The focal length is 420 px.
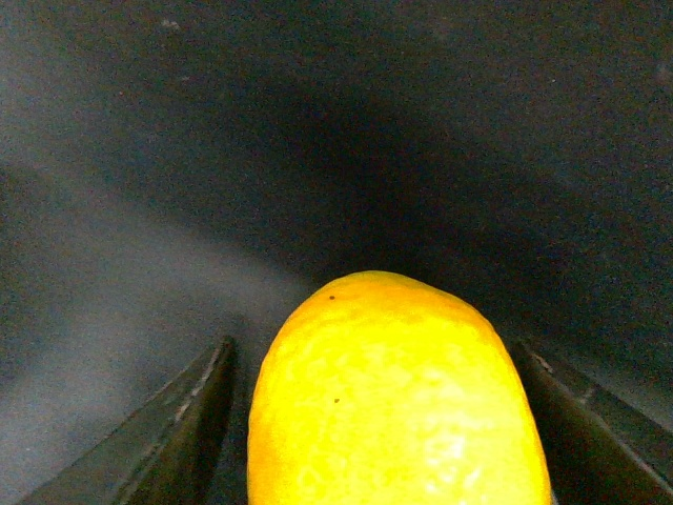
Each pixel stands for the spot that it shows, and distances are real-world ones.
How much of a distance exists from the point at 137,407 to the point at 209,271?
0.061m

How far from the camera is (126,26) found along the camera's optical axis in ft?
0.439

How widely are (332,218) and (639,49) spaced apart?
11.9 centimetres

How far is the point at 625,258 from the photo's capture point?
12.9 cm

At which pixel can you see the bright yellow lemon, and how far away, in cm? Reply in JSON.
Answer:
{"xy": [390, 399], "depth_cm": 6.6}

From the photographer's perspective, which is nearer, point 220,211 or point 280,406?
point 280,406

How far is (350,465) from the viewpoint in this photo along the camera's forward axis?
63mm

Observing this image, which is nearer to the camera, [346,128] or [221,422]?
[221,422]

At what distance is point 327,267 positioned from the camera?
124 millimetres

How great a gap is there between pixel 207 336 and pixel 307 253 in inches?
1.48

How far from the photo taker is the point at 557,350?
82mm

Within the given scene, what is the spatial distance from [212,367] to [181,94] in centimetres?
8.9

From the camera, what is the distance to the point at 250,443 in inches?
3.05

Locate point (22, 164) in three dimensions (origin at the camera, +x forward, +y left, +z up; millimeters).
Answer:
(124, 94, 28)

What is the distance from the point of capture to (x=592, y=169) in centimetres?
13.3

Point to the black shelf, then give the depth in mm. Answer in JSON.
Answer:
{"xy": [315, 126], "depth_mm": 132}

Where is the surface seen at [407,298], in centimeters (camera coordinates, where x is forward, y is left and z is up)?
(7.8, -1.3, -0.8)

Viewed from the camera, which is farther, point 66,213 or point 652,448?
point 66,213

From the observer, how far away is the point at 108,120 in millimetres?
128
